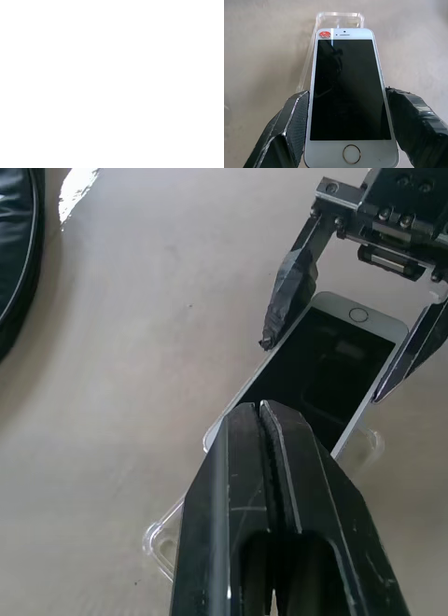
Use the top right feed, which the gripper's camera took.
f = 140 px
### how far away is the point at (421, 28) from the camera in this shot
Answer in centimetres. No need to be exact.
~19 centimetres

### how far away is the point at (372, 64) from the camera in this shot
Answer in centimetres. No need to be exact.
~12 centimetres

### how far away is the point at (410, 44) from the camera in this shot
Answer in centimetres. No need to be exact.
~18 centimetres

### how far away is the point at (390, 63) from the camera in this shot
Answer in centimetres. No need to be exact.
~16 centimetres

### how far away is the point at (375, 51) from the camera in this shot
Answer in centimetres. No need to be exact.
~12 centimetres

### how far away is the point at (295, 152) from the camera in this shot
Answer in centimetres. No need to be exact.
~7 centimetres

